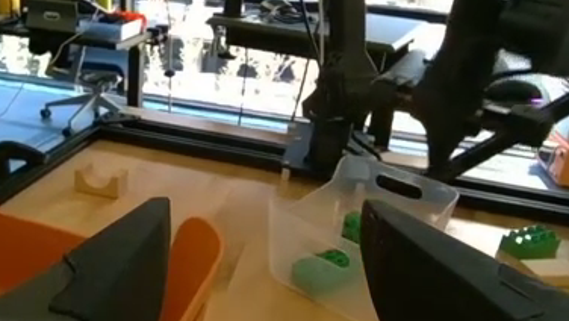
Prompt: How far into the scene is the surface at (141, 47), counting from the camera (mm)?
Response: Maybe 2266 mm.

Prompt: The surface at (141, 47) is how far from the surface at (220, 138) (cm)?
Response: Just about 166.1 cm.

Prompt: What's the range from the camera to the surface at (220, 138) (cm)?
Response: Roughly 79.5 cm from the viewpoint.

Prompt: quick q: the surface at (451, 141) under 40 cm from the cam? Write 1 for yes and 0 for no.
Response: 0

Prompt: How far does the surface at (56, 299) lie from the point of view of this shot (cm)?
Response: Close to 6.1 cm.

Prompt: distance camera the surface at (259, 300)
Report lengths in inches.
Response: Looks like 18.7 in.

